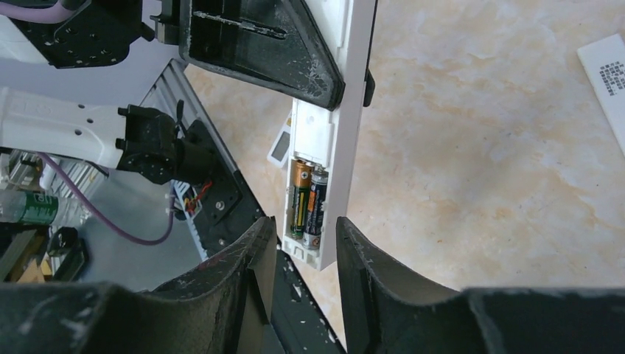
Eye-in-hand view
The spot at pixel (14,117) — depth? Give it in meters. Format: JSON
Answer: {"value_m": 0.323}
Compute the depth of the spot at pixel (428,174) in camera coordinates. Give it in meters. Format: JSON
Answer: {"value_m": 0.327}
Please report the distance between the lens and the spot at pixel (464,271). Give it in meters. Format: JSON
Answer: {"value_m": 0.289}
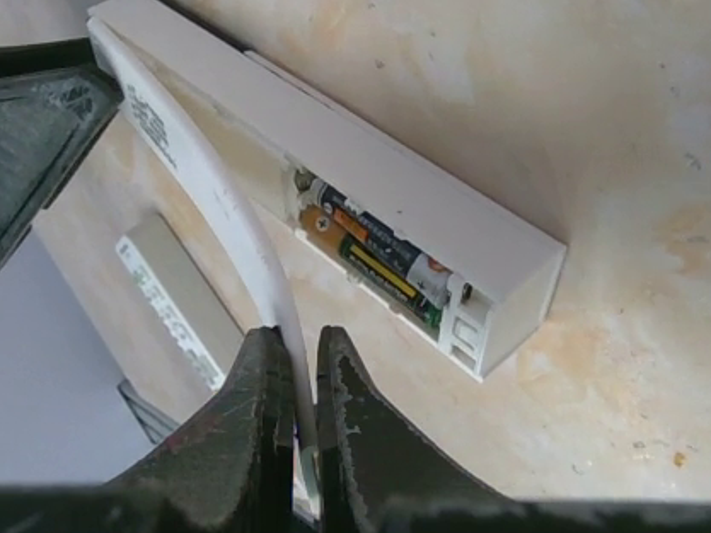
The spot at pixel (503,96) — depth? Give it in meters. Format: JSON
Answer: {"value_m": 0.140}
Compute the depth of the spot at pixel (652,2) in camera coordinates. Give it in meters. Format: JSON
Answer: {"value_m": 0.108}
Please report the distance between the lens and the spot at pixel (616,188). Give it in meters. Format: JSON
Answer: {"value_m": 0.133}
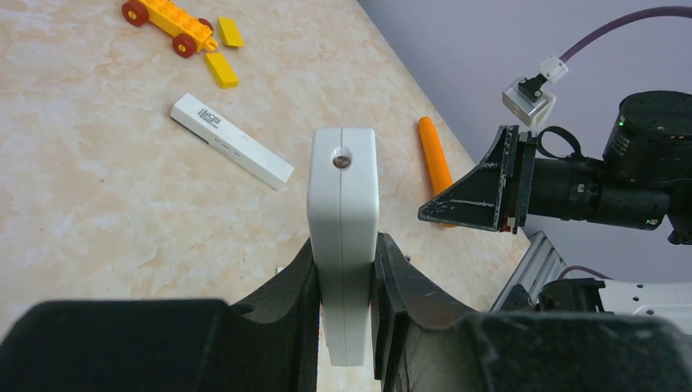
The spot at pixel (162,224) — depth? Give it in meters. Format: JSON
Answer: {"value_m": 0.349}
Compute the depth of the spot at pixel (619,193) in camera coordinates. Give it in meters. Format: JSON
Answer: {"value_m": 0.302}
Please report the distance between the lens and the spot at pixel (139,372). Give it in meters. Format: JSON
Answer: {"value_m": 0.029}
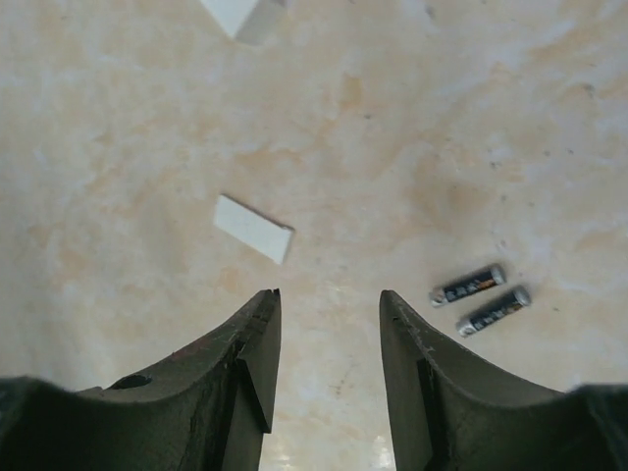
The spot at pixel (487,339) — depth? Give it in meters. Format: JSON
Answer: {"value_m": 0.233}
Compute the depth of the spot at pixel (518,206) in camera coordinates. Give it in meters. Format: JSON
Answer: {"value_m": 0.210}
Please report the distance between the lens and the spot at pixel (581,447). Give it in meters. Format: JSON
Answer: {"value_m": 0.032}
